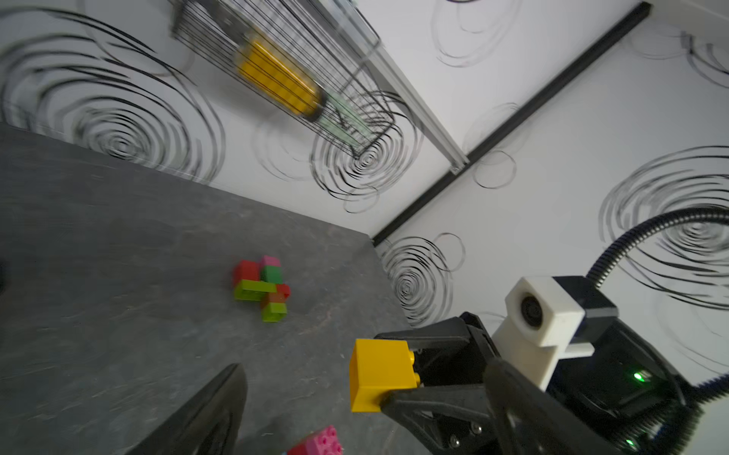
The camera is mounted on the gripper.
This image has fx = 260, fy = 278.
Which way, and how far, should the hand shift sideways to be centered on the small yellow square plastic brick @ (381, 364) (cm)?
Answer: Right 1.3 cm.
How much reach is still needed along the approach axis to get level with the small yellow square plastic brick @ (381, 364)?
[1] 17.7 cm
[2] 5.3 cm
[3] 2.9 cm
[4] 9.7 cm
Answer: [2]
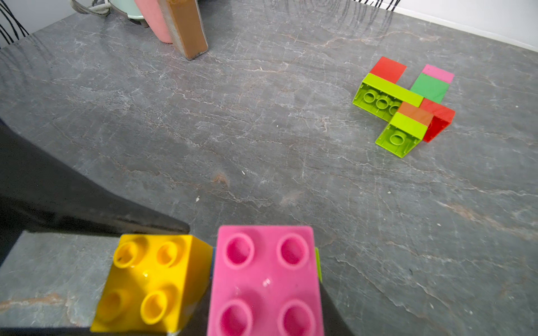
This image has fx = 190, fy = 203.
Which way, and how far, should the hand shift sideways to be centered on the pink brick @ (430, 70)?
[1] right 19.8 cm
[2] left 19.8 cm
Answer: [1]
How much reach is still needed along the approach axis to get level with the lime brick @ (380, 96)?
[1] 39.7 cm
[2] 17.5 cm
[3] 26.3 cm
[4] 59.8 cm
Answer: [2]
